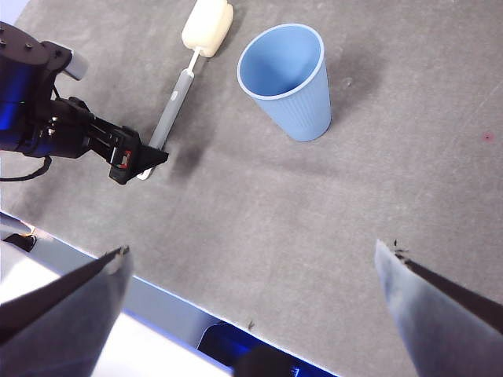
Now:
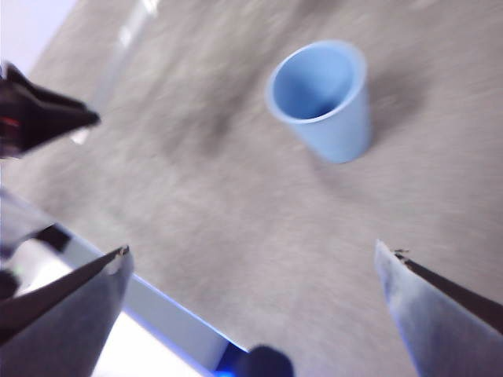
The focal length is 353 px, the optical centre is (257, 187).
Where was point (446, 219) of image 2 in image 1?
[402, 184]
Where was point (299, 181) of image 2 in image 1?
[268, 160]
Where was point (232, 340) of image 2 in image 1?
[211, 312]
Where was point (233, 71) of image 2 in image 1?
[198, 60]
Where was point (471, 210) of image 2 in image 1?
[423, 174]
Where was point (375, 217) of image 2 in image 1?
[340, 188]
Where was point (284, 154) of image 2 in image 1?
[253, 136]
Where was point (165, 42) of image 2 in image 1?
[127, 33]
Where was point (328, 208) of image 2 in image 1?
[296, 183]
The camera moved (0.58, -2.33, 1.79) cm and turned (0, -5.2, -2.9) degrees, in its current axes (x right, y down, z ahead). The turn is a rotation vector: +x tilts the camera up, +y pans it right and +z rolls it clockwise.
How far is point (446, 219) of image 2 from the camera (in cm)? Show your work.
In image 1: (402, 184)
Lens distortion: small
Corrected for the turn = (402, 184) rotated by (0, 5.2, 2.9) degrees = (441, 192)
Parallax in y = 192 - 219 = -27 px
Pixels from centre = 192 - 187 = 5 px
Depth = (focal length * move down - pixels from centre * move ahead) / parallax = (353 * (-2.33) - 5 * 1.79) / (-27) = (-822.49 - 8.95) / (-27) = -831.44 / (-27) = 30.8 cm
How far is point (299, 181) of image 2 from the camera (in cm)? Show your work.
In image 1: (268, 160)
Lens distortion: small
Corrected for the turn = (268, 160) rotated by (0, 5.2, 2.9) degrees = (302, 161)
Parallax in y = 161 - 181 = -20 px
Pixels from centre = 161 - 187 = -26 px
Depth = (focal length * move down - pixels from centre * move ahead) / parallax = (353 * (-2.33) - (-26) * 1.79) / (-20) = (-822.49 - (-46.54)) / (-20) = -775.95 / (-20) = 38.8 cm
